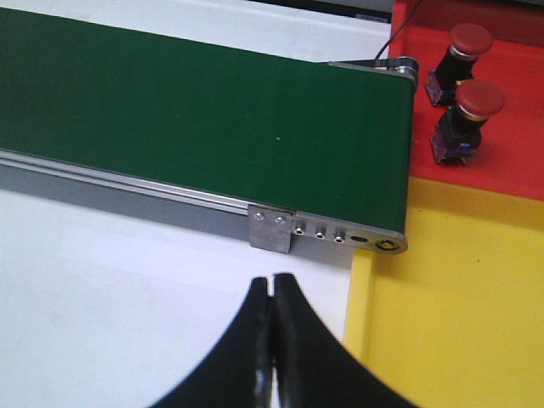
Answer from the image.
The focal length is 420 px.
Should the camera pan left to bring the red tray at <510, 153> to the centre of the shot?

no

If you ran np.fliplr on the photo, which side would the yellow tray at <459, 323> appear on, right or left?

left

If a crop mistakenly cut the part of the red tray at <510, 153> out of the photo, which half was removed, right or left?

right

